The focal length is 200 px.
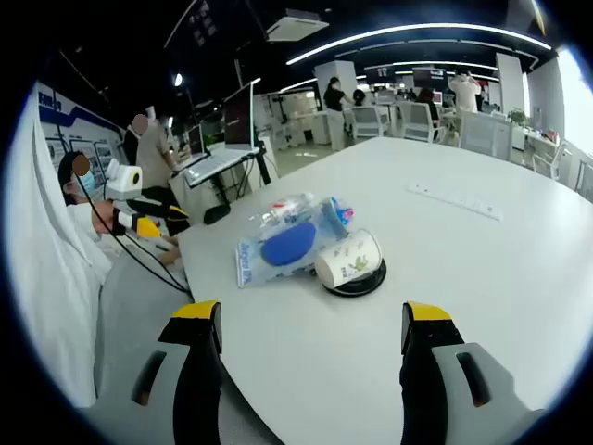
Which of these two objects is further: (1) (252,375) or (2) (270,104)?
(2) (270,104)

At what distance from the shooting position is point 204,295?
1.049 ft

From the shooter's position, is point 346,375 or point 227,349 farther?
point 227,349

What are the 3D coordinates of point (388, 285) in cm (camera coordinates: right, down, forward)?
(12.6, 10.6, 27.0)

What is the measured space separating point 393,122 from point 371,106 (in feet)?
2.579

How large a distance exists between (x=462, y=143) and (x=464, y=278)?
1.495 metres

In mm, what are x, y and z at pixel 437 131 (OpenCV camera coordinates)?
(1749, -1133, 2012)

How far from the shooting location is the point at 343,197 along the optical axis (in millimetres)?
529

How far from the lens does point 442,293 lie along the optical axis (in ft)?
0.740

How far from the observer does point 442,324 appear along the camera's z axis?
0.068 metres

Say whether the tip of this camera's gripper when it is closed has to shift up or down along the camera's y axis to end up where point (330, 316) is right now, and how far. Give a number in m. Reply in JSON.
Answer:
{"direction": "down", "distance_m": 0.086}

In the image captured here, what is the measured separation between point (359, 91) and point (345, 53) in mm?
3224

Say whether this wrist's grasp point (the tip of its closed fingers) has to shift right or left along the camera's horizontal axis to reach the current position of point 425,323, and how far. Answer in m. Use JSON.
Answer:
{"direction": "right", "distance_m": 0.049}

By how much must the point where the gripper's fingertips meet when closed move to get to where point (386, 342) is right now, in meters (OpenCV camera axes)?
(0.090, 0.104, 0.067)

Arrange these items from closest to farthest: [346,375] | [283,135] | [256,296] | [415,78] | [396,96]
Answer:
1. [346,375]
2. [256,296]
3. [415,78]
4. [396,96]
5. [283,135]

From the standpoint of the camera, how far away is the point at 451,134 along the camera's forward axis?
1.876m

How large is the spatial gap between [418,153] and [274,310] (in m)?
0.831

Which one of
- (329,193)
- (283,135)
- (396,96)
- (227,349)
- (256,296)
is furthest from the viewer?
(283,135)

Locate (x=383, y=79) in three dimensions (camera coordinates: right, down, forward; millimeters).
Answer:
(1348, -2413, 2653)

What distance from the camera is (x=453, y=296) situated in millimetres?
214

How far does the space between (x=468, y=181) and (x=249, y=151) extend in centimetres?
73.6

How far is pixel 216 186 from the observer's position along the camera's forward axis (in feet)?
5.555

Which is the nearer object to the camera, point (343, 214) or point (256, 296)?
point (256, 296)

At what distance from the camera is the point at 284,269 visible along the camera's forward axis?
0.314m

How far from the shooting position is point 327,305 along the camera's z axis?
0.267 metres

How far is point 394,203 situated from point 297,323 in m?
0.358

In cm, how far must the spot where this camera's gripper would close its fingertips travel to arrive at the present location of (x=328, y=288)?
17.2
